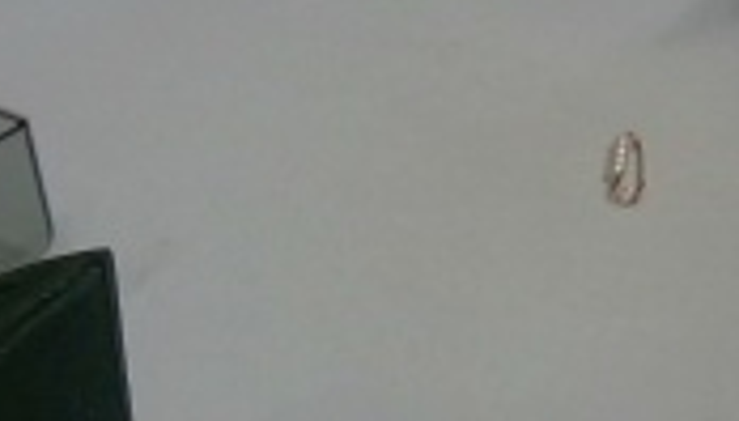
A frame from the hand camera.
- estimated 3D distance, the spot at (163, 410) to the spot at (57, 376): 13.5 centimeters
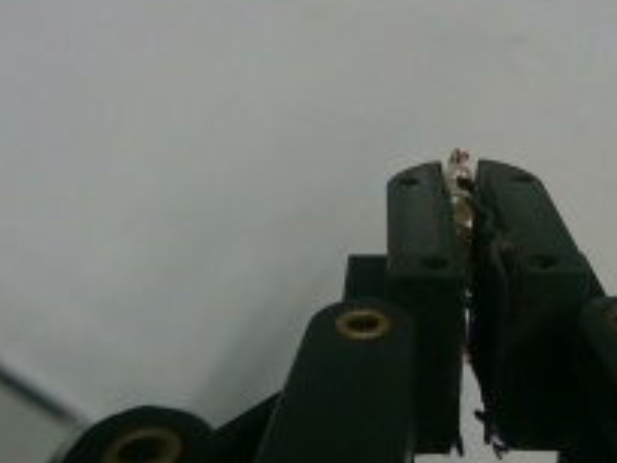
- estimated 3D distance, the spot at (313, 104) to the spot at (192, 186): 4.7 centimeters
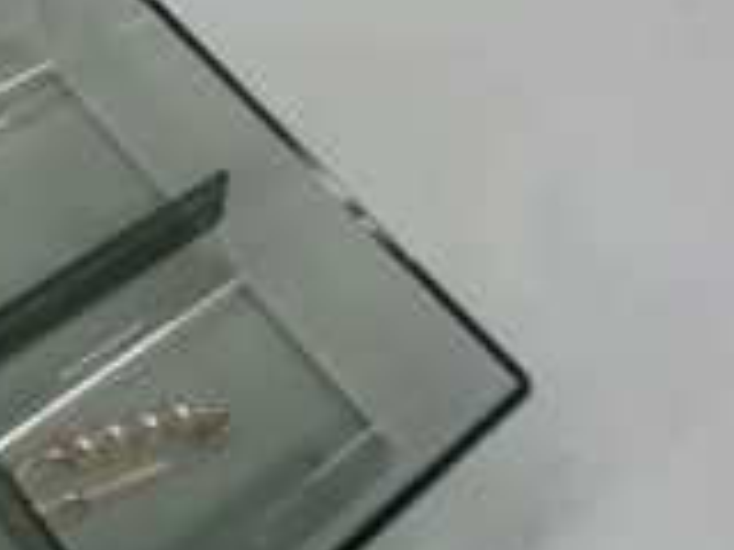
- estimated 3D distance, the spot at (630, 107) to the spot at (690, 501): 9.2 centimeters
